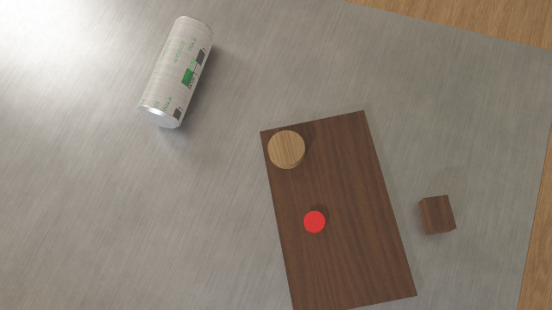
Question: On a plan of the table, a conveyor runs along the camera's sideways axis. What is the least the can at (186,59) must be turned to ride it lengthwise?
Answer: about 73 deg

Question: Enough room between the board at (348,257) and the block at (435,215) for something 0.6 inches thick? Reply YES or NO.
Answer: YES

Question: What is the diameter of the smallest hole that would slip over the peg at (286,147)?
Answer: about 1.7 inches

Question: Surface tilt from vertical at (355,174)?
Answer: about 90 deg

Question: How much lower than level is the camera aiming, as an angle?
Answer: about 70 deg

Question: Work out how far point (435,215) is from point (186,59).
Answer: about 13.0 inches

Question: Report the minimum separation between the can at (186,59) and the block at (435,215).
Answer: about 11.3 inches

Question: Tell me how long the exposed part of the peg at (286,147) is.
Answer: about 0.6 inches

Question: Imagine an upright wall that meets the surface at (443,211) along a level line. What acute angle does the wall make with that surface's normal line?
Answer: about 0 deg

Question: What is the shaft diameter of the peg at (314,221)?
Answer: about 0.9 inches

